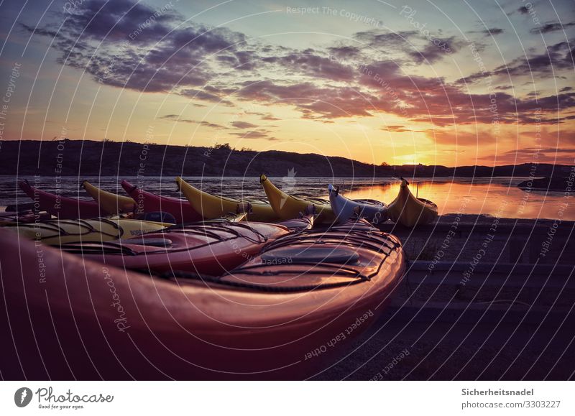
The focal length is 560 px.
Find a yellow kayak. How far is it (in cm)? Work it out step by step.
Position in the image: (85, 230)
Endpoints: (3, 227), (171, 224)
Size in the image = sqrt((171 - 3)^2 + (227 - 224)^2) = 168 px
Real size ≈ 130.3 cm
Distance from the camera = focal length * real size / size in the image = 560 * 130.3 / 168 = 434.3 cm
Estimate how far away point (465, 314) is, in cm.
361.2
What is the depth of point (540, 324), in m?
3.553
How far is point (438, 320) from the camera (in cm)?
361.3
